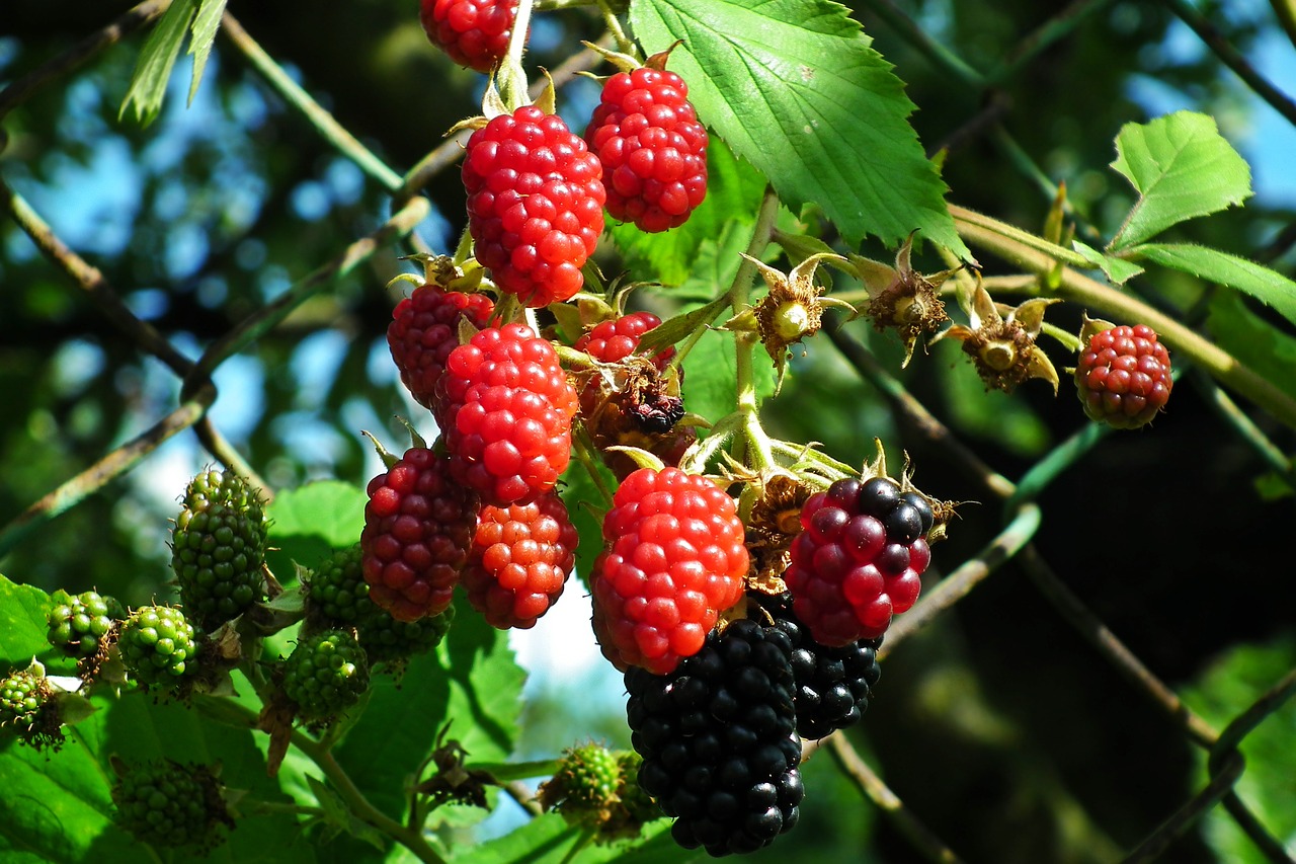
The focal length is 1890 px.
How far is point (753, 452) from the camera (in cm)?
22.3
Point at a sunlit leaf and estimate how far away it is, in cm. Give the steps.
Position in the image: (1177, 172)
Edge pixels: (1110, 245), (1227, 142)
Span in the image = sqrt((1227 - 1110)**2 + (245 - 142)**2) = 156 px
True span ~ 2.4 cm
Distance from the camera = focal length * true span / span in the image = 1890 * 2.4 / 156 = 29.1 cm
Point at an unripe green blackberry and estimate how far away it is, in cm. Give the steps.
Position in the image: (219, 548)
Edge pixels: (216, 627), (221, 472)
Span in the image = sqrt((221 - 216)**2 + (627 - 472)**2) = 155 px
True span ~ 1.8 cm
Distance from the camera = focal length * true span / span in the image = 1890 * 1.8 / 155 = 21.9 cm
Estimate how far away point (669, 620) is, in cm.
20.0
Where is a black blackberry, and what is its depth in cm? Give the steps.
Position in the image: (722, 739)
Edge pixels: (722, 854), (725, 631)
Span in the image = sqrt((725 - 722)**2 + (854 - 631)**2) = 223 px
True span ~ 2.5 cm
Distance from the camera = focal length * true span / span in the image = 1890 * 2.5 / 223 = 21.2 cm
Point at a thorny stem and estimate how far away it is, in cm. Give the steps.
Position in the image: (752, 340)
Edge pixels: (746, 460), (767, 187)
Span in the image = sqrt((767 - 746)**2 + (460 - 187)**2) = 274 px
True span ~ 3.3 cm
Distance from the camera = focal length * true span / span in the image = 1890 * 3.3 / 274 = 22.8 cm
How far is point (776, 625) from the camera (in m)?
0.216
